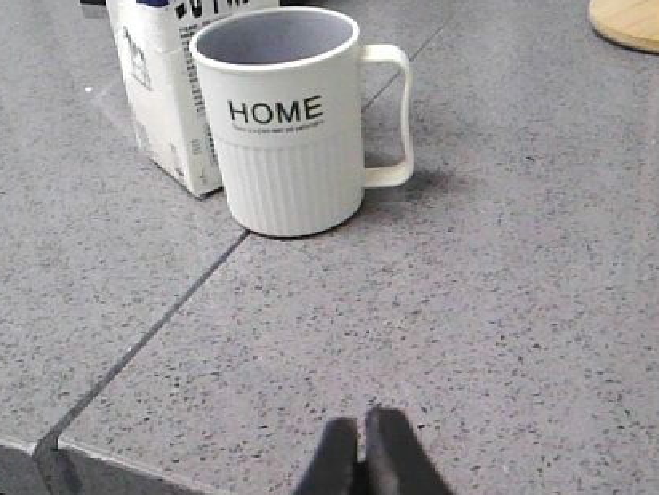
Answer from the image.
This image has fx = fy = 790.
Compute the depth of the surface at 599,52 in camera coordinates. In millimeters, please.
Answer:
579
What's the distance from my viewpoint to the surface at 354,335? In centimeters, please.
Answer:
34.9
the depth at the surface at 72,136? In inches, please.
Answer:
21.3
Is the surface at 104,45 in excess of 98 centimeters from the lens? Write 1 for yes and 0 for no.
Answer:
0
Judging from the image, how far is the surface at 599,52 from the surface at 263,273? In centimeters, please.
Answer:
33.6
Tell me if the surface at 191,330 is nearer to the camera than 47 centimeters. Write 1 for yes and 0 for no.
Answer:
1
